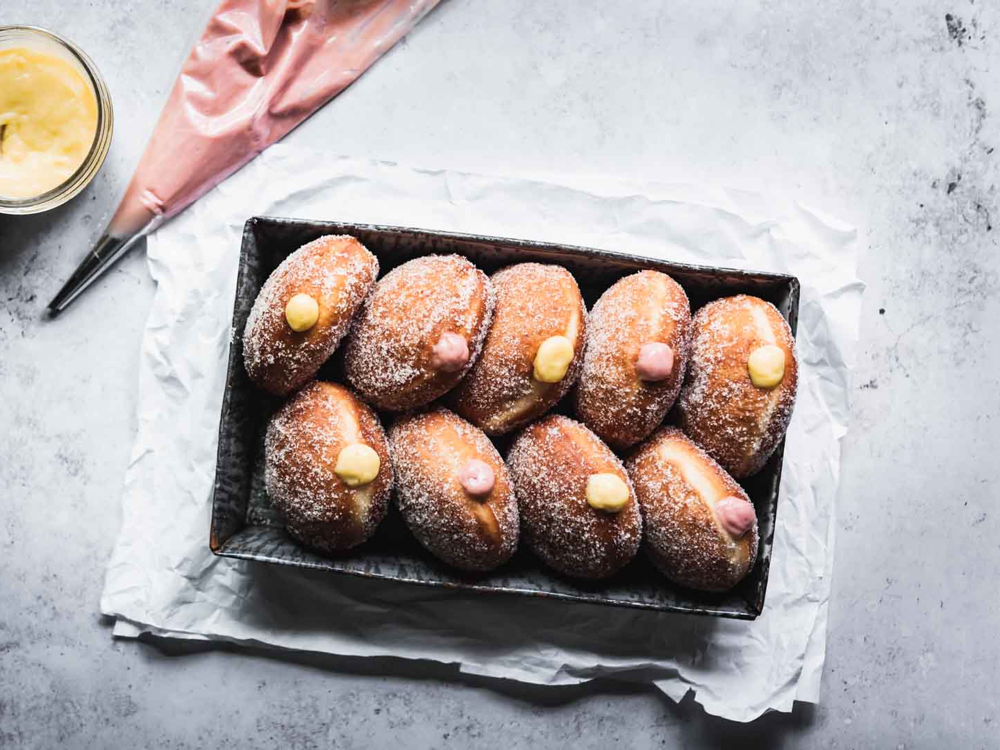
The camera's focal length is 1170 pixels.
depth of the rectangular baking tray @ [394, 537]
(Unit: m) 0.679m.
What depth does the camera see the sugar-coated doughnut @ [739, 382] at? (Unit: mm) 631mm.
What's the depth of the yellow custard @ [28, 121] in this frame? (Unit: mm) 703mm.
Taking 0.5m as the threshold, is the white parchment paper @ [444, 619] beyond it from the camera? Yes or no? Yes.
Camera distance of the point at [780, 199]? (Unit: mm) 743mm.
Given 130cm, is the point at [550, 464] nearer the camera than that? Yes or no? Yes.
